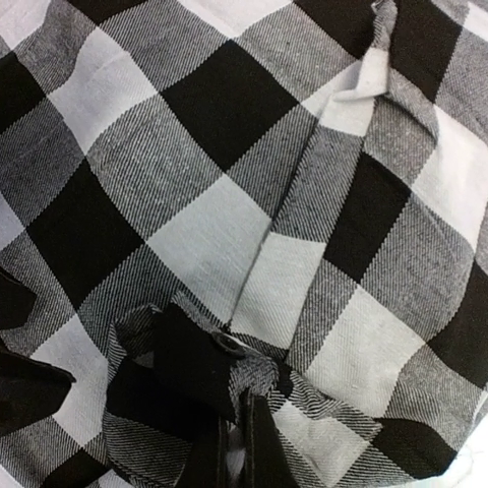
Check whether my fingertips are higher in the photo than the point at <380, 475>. Yes.
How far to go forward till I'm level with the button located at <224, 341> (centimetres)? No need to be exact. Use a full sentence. The approach depth from the fingertips to the button located at <224, 341> is about 2 cm.
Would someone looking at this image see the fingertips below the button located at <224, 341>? Yes.
